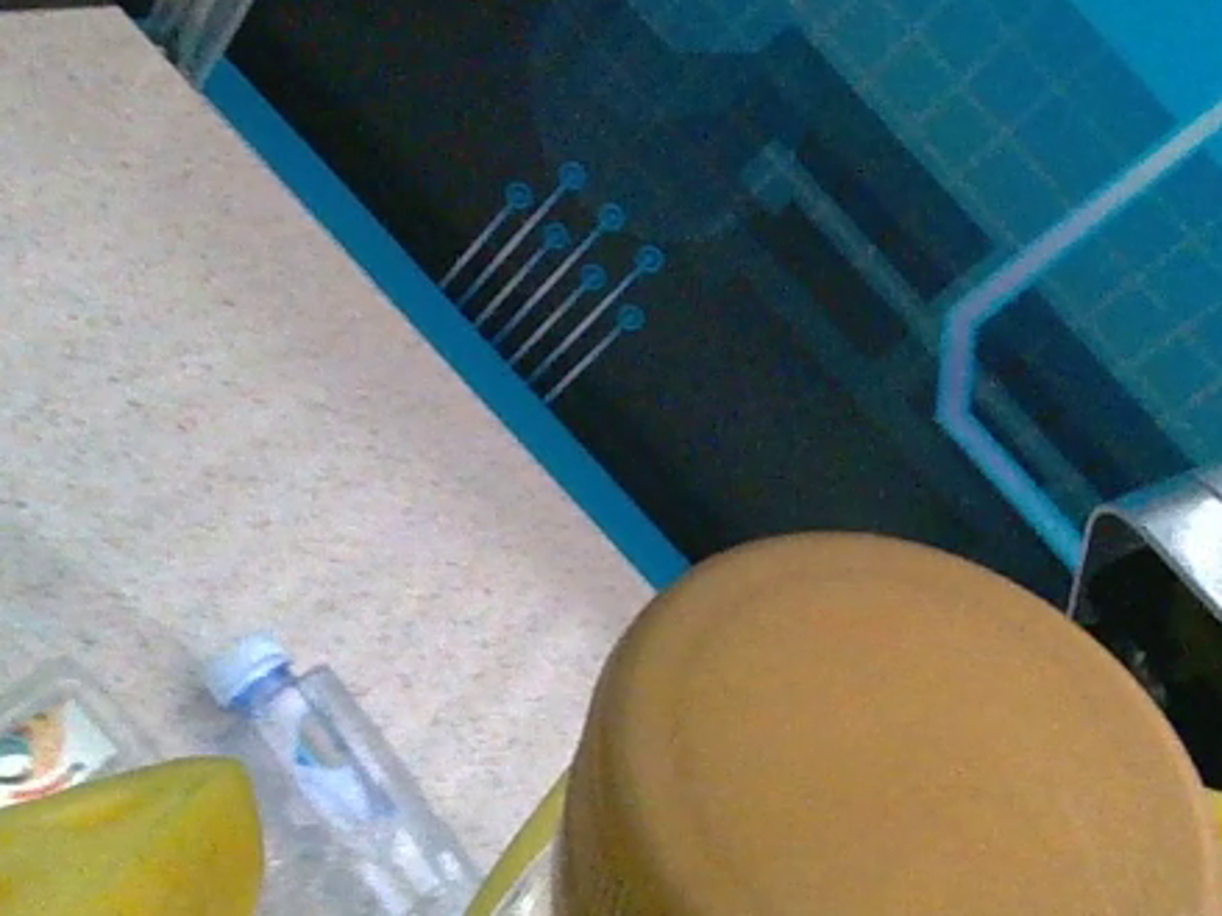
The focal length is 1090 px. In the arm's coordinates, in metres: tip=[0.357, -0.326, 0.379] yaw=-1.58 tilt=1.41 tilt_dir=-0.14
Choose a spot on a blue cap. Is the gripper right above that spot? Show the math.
Blue cap: at (240, 664)
Where the gripper would land: (649, 817)
Offset right in the picture ≈ 0.041 m (measured parallel to the ground, though from here the point appears left of the landing spot)
Offset up in the picture ≈ 0.230 m
Picture right, in the arm's axes = (cos(yaw), sin(yaw)) = (cos(-1.58), sin(-1.58)) = (-0.009, -1.000)
Picture up, in the arm's axes = (-sin(yaw), cos(yaw)) = (1.000, -0.009)
Move = offset right × picture right + offset up × picture up = 0.041 × (-0.009, -1.000) + 0.230 × (1.000, -0.009) = (0.230, -0.043) m
Goal = tip + move = (0.357, -0.326) + (0.230, -0.043) = (0.587, -0.369) m
Length of the move = √(0.230² + (-0.043)²) = 0.234 m
Lined up (within 0.02 m)? 0.234 ≥ 0.02, so no
